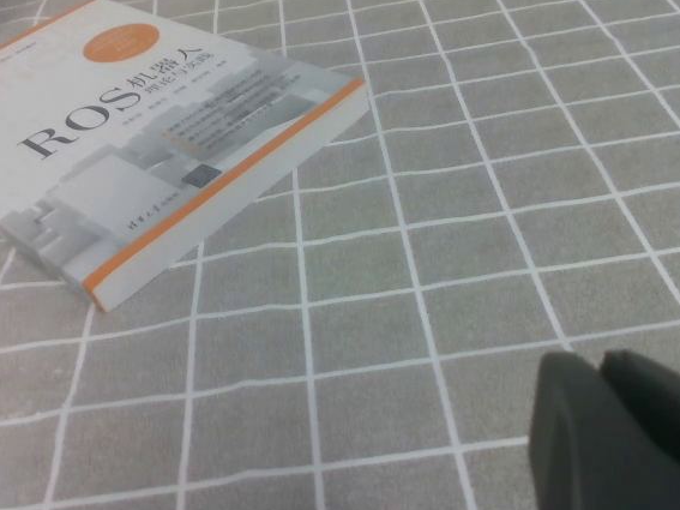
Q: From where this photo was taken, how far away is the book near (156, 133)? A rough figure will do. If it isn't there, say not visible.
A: 365 millimetres
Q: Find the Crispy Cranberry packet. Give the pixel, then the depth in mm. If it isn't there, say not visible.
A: not visible
